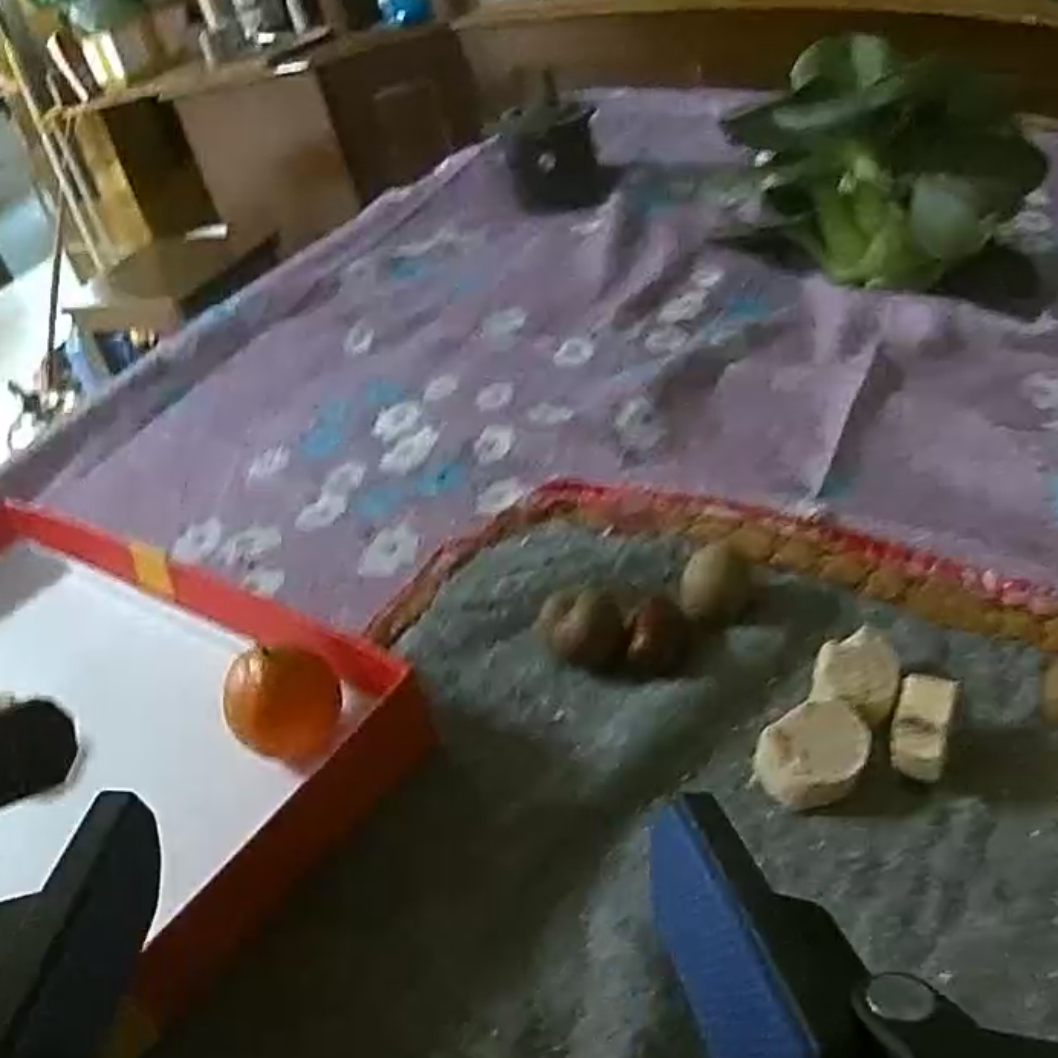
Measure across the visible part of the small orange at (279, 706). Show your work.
True size ~ 3.3 cm
Edges: (270, 758), (292, 645)
Apparent size = sqrt((292 - 270)**2 + (758 - 645)**2) = 115 px
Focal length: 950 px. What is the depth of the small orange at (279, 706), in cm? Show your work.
Distance from the camera = focal length * true size / apparent size = 950 * 3.3 / 115 = 27.3 cm
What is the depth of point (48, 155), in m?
2.046
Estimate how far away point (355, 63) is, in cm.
141.8
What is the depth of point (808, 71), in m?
0.357
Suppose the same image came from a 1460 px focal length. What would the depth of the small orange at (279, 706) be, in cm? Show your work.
Distance from the camera = focal length * true size / apparent size = 1460 * 3.3 / 115 = 41.9 cm
